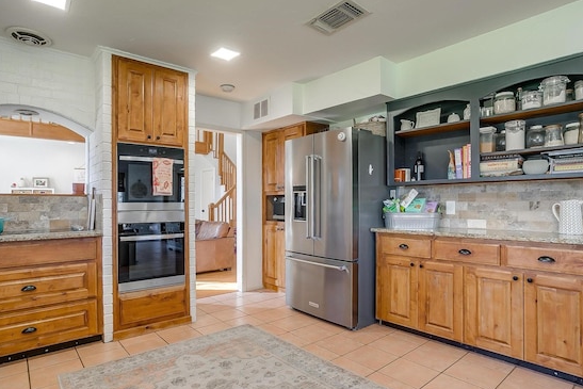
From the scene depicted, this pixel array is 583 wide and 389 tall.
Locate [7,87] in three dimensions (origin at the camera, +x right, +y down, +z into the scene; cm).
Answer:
(-245, -92, 293)

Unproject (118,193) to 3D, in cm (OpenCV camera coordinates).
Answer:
(-160, -1, 316)

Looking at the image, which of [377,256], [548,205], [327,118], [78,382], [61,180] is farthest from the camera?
[61,180]

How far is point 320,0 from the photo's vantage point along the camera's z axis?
247 cm

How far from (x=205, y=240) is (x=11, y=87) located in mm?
3476

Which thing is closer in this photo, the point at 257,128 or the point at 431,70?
the point at 431,70

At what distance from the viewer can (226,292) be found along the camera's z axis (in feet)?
15.7

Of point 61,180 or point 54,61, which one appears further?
point 61,180

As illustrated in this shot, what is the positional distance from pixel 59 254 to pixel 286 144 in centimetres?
252

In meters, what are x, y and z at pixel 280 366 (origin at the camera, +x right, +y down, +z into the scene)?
(-0.08, 1.28, 2.58)

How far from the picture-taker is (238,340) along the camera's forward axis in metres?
3.07

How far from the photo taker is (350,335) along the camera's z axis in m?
3.24

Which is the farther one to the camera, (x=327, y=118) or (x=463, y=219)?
(x=327, y=118)

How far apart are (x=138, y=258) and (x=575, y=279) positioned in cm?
346

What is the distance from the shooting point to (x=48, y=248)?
2.81 m

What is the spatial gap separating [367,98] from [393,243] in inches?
58.6

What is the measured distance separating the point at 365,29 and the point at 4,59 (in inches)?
122

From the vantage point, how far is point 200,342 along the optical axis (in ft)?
9.90

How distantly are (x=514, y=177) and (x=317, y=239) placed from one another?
72.6 inches

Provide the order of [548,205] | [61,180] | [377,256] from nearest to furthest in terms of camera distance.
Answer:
[548,205], [377,256], [61,180]

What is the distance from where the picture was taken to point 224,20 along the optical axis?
272 centimetres

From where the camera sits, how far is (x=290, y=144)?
160 inches

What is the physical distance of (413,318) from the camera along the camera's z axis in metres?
3.20
